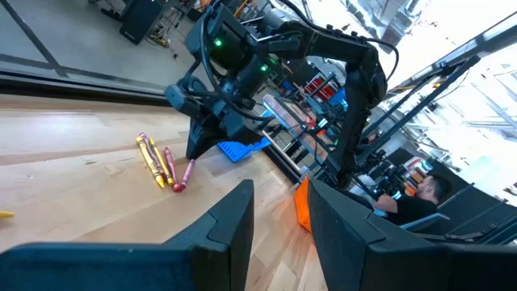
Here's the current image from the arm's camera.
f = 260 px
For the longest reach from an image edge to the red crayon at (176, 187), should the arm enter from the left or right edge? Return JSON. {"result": "right"}
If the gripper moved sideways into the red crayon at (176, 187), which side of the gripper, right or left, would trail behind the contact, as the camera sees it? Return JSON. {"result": "right"}
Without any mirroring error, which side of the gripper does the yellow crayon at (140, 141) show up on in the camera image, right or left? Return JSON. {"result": "left"}
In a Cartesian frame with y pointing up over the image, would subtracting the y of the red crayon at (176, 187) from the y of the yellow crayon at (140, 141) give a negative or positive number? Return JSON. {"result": "positive"}
